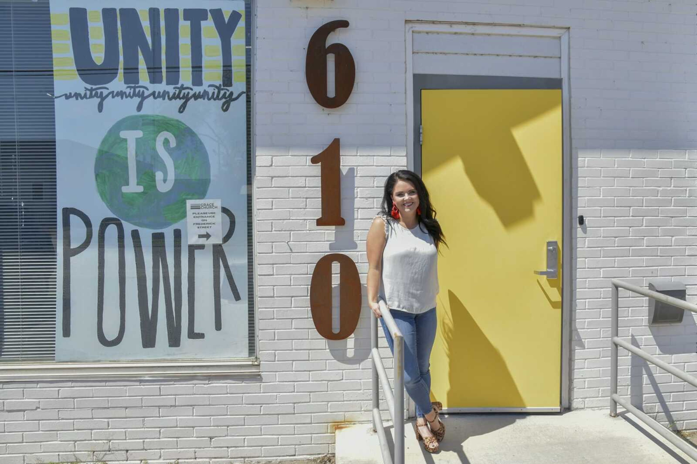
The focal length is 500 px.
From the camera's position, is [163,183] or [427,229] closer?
[427,229]

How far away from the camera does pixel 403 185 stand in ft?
9.02

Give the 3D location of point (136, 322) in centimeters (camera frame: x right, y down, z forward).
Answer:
(-142, 60, 337)

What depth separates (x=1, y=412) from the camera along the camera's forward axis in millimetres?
3279

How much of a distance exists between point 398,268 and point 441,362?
102 cm

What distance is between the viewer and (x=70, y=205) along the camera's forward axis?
3334mm

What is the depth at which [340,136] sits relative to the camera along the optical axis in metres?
3.30

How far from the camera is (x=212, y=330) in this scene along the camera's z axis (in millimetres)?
3406

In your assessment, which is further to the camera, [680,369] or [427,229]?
[680,369]

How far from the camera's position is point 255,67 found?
10.8ft

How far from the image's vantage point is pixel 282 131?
3287 mm

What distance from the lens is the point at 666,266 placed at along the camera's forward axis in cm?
358

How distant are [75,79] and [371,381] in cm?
280

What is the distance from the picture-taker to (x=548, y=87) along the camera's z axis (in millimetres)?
3455

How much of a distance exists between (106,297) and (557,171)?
3.16 meters

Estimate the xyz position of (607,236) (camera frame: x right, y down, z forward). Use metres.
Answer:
(1.81, 0.03, 3.51)

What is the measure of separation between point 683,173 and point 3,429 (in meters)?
4.96

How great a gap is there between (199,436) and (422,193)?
2170 mm

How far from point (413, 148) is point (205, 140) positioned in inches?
55.1

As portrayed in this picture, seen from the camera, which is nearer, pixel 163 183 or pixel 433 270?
pixel 433 270

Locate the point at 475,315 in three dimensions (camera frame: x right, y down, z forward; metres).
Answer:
(0.86, 0.57, 3.40)
